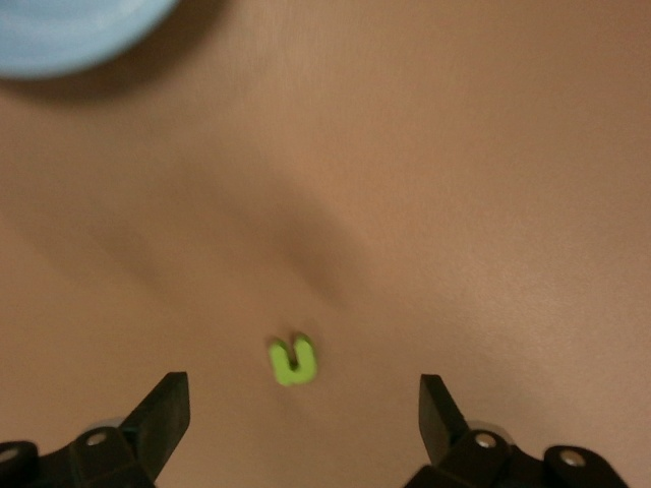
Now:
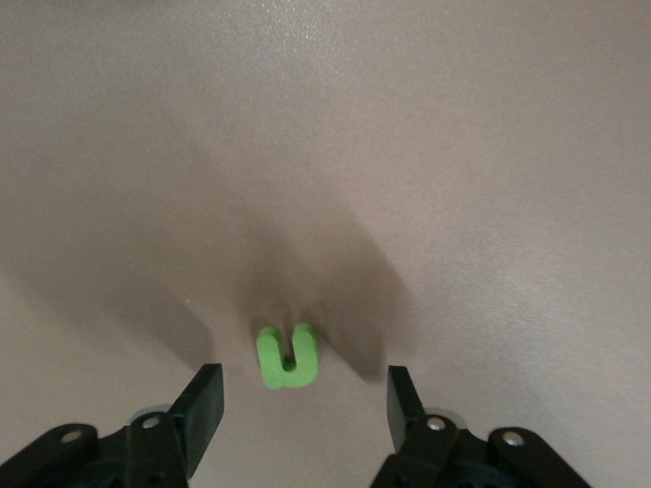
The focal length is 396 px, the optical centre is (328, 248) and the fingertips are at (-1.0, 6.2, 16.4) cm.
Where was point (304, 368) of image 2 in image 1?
[306, 368]
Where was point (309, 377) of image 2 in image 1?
[311, 374]
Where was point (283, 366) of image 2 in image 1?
[290, 367]
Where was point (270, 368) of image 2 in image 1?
[279, 369]
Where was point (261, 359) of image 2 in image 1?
[273, 363]
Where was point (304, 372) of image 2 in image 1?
[307, 371]
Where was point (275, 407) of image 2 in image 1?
[286, 398]
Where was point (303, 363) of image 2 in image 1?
[305, 364]
